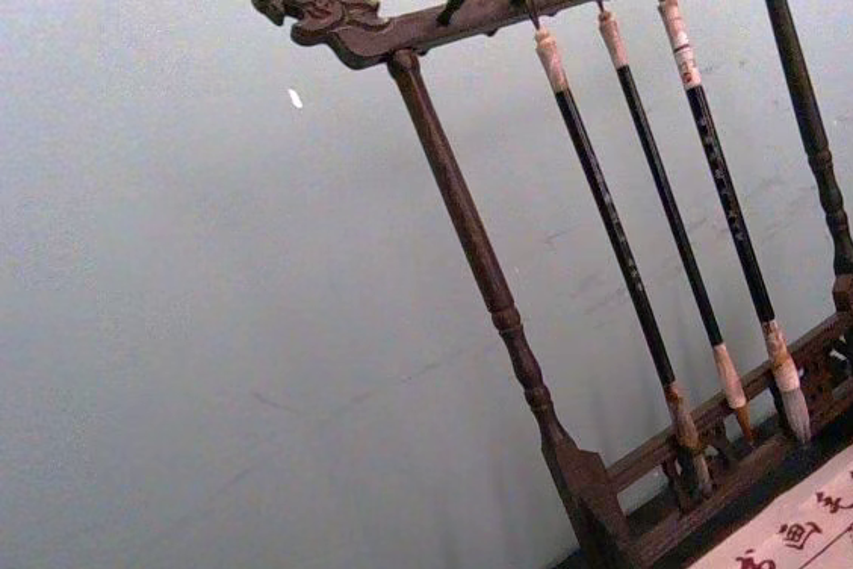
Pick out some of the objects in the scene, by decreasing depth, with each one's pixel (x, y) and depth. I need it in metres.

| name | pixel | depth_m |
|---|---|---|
| black calligraphy brush | [785, 374] | 0.304 |
| black calligraphy brush | [685, 433] | 0.285 |

